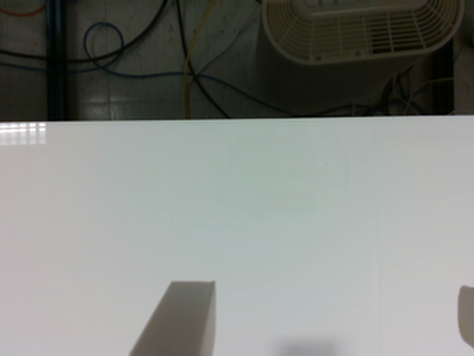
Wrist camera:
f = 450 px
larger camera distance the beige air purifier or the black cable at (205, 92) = black cable
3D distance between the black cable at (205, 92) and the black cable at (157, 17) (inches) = 10.3
